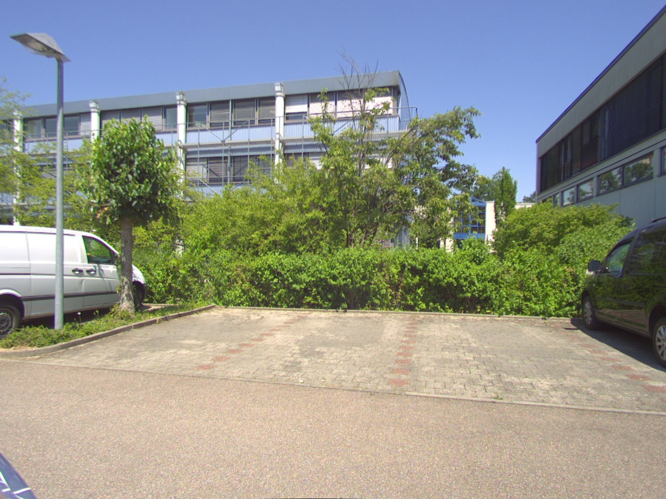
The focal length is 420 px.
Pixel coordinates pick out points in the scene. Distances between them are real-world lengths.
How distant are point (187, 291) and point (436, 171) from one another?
26.3 feet

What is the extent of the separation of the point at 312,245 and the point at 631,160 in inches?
552

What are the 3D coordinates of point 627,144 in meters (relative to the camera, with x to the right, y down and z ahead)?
(12.11, -4.20, 17.57)

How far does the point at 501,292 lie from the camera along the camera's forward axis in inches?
359

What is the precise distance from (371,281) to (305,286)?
5.16ft

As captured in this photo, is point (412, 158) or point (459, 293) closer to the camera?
point (459, 293)

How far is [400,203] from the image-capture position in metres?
12.6

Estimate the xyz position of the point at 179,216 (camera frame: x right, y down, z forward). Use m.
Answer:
(-3.31, -0.70, 8.82)

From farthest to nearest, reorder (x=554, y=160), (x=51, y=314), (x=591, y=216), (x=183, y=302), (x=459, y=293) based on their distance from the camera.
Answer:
(x=554, y=160), (x=591, y=216), (x=183, y=302), (x=459, y=293), (x=51, y=314)

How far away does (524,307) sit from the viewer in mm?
9097

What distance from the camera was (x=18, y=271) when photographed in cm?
678

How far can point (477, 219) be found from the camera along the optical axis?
1167cm

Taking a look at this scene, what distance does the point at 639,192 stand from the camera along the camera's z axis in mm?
16239

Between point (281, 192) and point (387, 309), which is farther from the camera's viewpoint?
point (281, 192)

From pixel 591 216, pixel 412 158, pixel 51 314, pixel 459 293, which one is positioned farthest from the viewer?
pixel 591 216

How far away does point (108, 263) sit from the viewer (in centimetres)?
876

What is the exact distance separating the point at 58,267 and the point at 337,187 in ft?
21.3

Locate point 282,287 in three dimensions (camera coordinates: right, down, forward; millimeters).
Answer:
(-1265, 904, 10215)

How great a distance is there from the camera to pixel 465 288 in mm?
9167

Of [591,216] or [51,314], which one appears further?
[591,216]

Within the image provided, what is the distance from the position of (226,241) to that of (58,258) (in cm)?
517

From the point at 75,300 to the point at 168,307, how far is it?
6.93 ft

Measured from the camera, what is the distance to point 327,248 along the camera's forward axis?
33.0 ft
